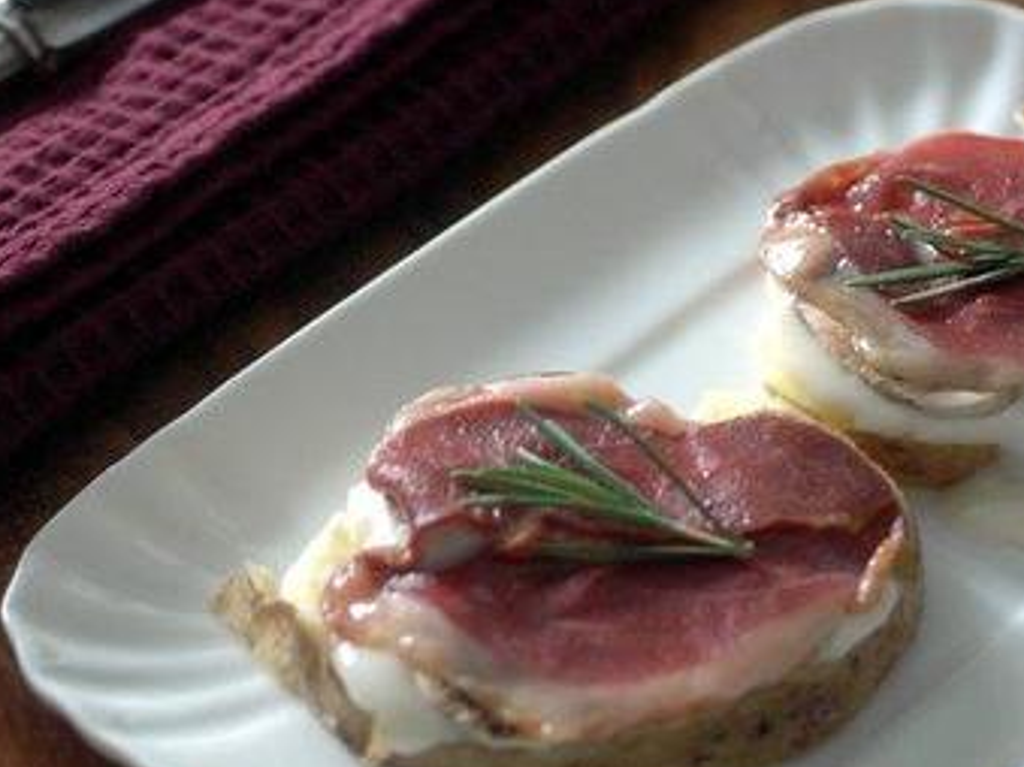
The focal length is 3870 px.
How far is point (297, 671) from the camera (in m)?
0.477
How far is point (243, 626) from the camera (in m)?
0.486
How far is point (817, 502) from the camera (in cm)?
48.1
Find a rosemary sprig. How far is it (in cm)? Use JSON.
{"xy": [980, 252], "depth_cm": 51.2}
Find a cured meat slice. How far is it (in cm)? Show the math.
Pixel: (626, 602)
Edges: (330, 584), (904, 535)
Size in the image = sqrt((904 - 330)^2 + (584 - 535)^2) = 576 px
Real size: about 7.0 cm
Depth = focal length * real size / size in the image = 3870 * 7.0 / 576 = 47.0 cm
